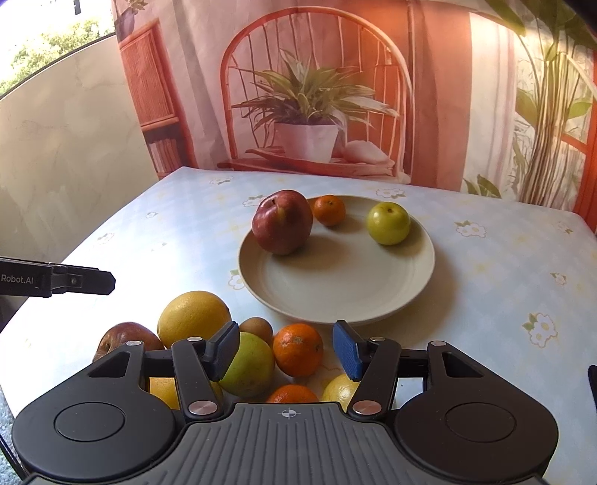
Q: If I put my fingers on the right side of the red apple near <282, 226>, from the camera's view, are they between the red apple near <282, 226> and the green apple near <388, 223>? Return JSON.
A: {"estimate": "yes"}
Q: To drag the green apple near <388, 223> away from the red apple near <282, 226>, should I pull it leftward in the picture? Return JSON.
A: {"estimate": "no"}
